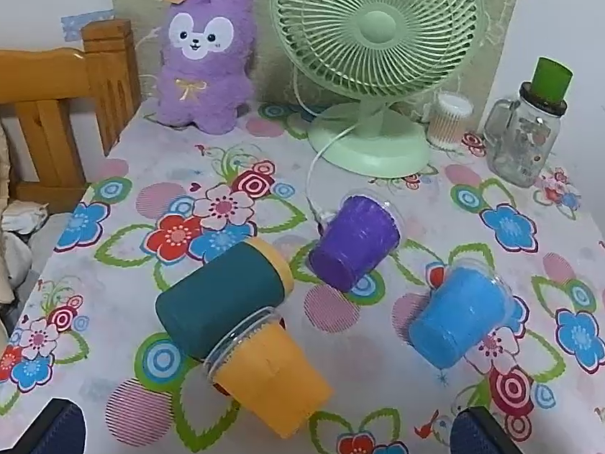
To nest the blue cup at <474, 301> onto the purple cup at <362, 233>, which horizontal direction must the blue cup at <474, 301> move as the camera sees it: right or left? left
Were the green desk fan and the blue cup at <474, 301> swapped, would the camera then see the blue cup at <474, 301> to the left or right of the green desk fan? left
